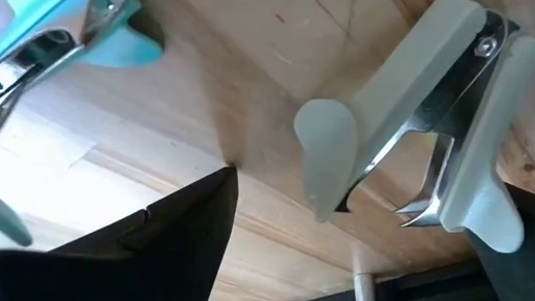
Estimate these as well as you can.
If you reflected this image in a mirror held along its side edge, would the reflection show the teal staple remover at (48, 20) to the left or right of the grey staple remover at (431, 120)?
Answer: Right.
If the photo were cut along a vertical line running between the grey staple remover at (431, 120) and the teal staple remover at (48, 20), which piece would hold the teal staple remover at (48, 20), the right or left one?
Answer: Left.
